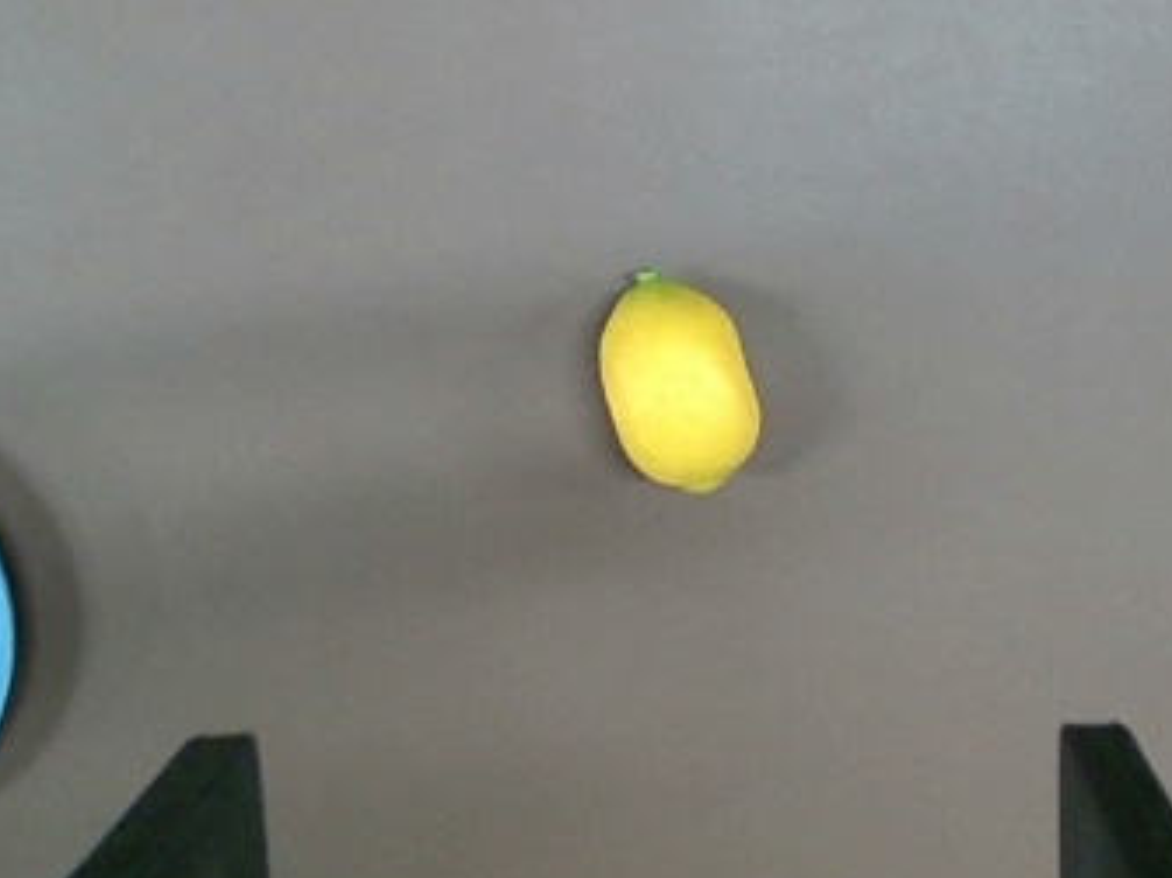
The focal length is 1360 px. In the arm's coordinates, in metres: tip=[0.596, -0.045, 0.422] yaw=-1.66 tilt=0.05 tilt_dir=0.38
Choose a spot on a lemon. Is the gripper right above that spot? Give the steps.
Lemon: pixel (669, 355)
Spot straight below the gripper: (738, 326)
Offset right in the image ~ -0.026 m
Offset up in the image ~ -0.007 m
Image right, in the arm's axes = (cos(yaw), sin(yaw)) = (cos(-1.66), sin(-1.66)) = (-0.089, -0.996)
Image up, in the arm's axes = (-sin(yaw), cos(yaw)) = (0.996, -0.089)
Move = offset right * image right + offset up * image up = -0.026 * (-0.089, -0.996) + (-0.007) * (0.996, -0.089) = (-0.005, 0.027) m
Goal = tip + move = (0.596, -0.045) + (-0.005, 0.027) = (0.591, -0.018) m
Length of the move = sqrt((-0.005)**2 + 0.027**2) = 0.027 m
Lined up (within 0.02 m)? 0.027 >= 0.02, so no
